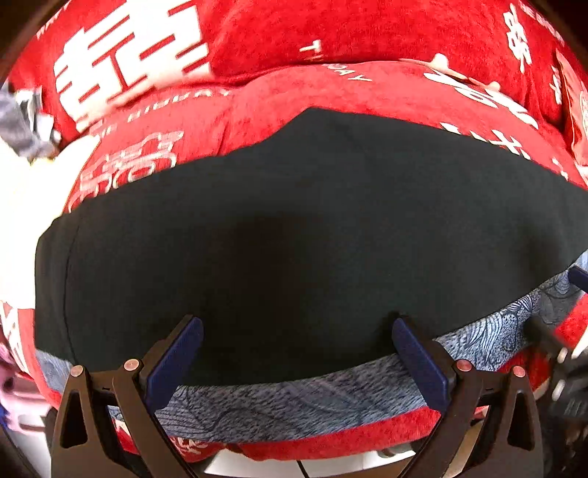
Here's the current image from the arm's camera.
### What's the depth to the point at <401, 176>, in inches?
Around 5.0 inches

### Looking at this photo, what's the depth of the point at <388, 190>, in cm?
Around 12.5 centimetres

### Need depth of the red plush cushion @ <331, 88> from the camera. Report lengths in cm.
Around 23.0 centimetres

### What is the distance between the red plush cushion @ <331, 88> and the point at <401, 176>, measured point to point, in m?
Around 0.187 metres

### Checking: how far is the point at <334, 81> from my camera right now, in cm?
Around 24.4 centimetres

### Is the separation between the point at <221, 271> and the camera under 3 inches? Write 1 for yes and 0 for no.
0

